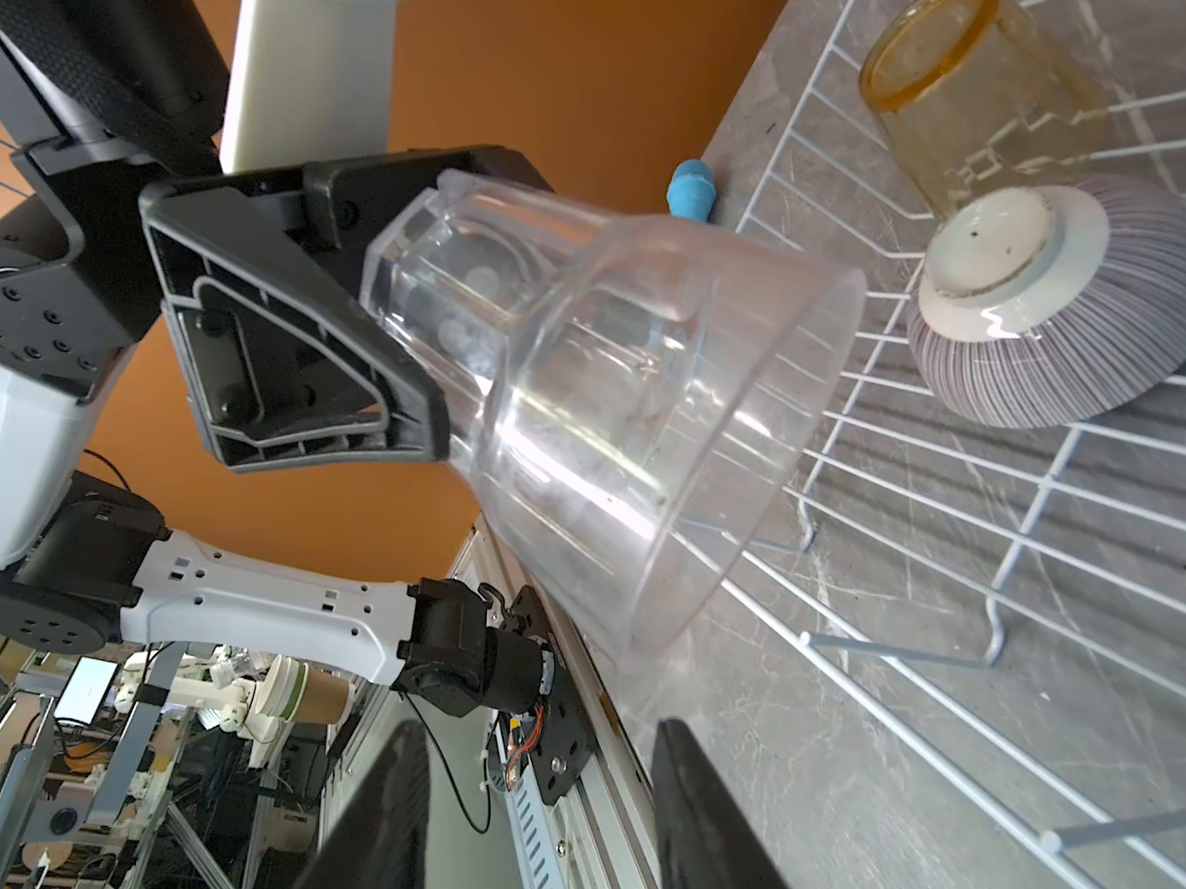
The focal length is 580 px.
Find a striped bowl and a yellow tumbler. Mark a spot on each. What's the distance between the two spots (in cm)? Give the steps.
Striped bowl: pixel (1062, 315), depth ~ 22.5 cm
Yellow tumbler: pixel (981, 93), depth ~ 26.5 cm
Gap in the image plane ~ 10.3 cm
Depth gap = 26.5 - 22.5 = 4.0 cm
Distance = sqrt(gap in the image plane**2 + depth gap**2) = sqrt(10.3**2 + 4.0**2) = 11.0 cm
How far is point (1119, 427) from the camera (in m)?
0.250
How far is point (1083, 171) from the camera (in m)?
0.284
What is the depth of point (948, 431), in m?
0.312
